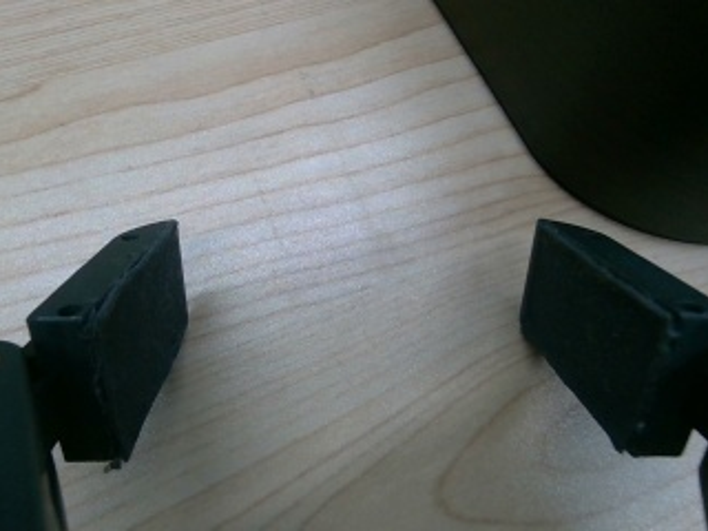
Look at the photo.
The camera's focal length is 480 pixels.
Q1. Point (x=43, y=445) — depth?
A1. Approximately 5.3 centimetres.

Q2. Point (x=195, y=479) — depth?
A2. Approximately 8.8 centimetres.

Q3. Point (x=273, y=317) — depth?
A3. Approximately 10.2 centimetres.

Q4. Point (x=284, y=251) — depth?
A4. Approximately 10.9 centimetres.

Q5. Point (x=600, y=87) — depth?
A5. Approximately 9.8 centimetres.

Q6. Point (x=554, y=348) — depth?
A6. Approximately 8.7 centimetres.

